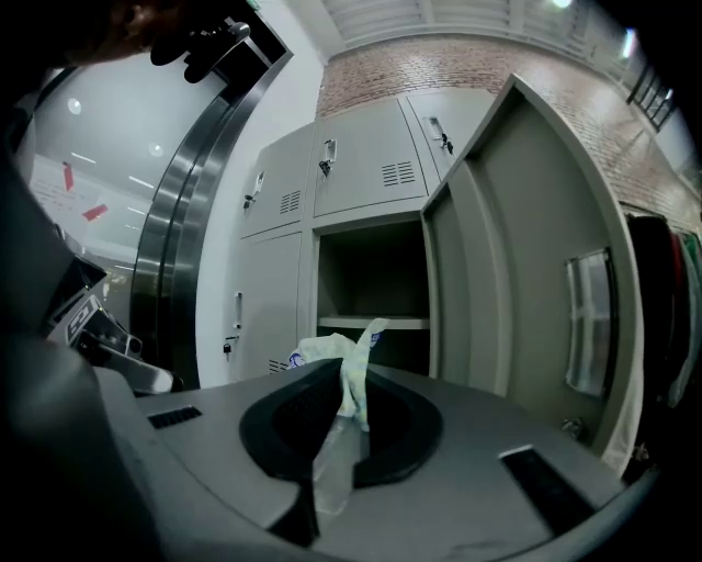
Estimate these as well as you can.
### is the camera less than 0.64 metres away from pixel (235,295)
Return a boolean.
True

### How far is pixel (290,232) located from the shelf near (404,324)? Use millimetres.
355 millimetres.

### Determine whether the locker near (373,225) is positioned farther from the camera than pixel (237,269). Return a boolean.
False

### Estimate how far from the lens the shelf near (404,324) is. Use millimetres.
329 millimetres.

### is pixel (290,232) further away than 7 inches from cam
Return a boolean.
True

